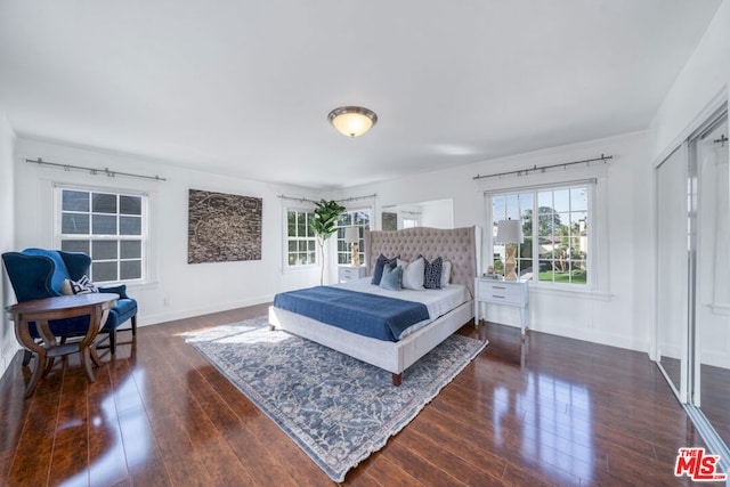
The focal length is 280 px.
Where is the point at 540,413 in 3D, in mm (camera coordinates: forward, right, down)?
(2080, 1302, 1264)

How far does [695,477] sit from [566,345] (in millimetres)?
1961

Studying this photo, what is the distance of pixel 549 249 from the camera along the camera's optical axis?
3.84 meters

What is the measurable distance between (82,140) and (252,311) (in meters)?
3.23

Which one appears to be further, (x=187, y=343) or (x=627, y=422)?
(x=187, y=343)

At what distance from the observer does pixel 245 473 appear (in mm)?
1558

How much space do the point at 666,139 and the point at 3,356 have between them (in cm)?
651

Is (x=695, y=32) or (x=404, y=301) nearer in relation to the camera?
(x=695, y=32)

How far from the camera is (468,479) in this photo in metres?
1.51

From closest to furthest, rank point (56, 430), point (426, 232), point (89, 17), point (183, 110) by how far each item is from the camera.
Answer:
point (89, 17), point (56, 430), point (183, 110), point (426, 232)

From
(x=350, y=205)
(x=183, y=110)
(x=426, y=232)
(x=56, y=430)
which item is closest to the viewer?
(x=56, y=430)

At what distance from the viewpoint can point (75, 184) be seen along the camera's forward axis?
367cm

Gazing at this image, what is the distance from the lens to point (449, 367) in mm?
2797

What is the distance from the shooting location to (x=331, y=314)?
298 centimetres

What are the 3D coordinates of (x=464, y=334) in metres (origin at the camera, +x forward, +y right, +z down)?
(3.78, 1.35, 1.23)

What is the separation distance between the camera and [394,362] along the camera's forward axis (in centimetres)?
246

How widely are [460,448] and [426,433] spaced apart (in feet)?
0.75

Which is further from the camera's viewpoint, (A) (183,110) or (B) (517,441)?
(A) (183,110)

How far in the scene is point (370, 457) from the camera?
1678 mm

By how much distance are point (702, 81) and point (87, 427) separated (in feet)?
15.3

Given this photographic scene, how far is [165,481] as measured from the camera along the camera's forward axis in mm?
1504

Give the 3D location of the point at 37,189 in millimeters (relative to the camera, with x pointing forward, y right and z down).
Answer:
(3416, -4006, -655)

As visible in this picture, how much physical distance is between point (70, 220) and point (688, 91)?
646cm
